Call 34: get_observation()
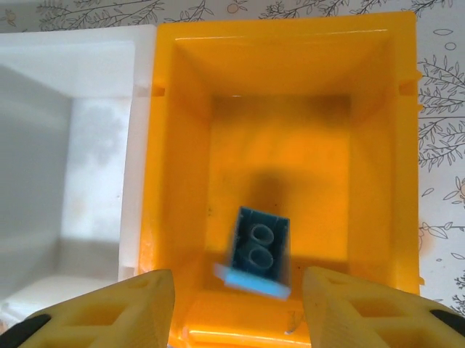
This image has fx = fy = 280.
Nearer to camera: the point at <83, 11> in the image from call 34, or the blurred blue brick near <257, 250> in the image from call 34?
the blurred blue brick near <257, 250> in the image from call 34
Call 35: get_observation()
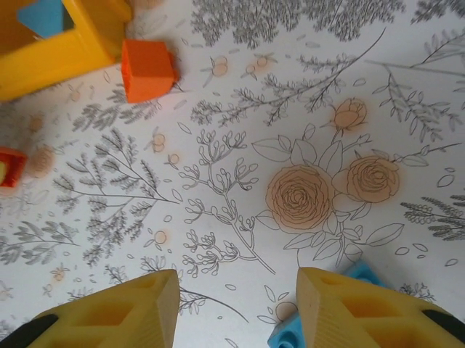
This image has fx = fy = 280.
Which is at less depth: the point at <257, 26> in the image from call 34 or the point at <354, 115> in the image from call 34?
That would be the point at <257, 26> in the image from call 34.
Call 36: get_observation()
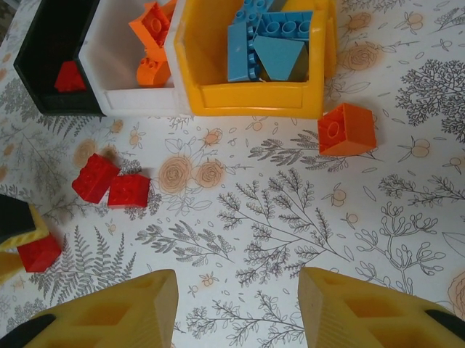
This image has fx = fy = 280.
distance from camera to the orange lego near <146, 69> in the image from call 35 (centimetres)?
About 19 centimeters from the camera.
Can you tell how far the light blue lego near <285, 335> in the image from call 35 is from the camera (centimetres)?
It's 14 centimeters away.
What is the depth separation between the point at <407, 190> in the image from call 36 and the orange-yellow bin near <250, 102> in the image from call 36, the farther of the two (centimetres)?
About 3 centimeters.
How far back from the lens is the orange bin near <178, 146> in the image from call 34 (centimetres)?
Roughly 15 centimeters from the viewpoint.
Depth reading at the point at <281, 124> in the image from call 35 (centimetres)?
The depth is 18 centimeters.
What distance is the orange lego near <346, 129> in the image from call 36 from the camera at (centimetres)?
Approximately 20 centimeters.
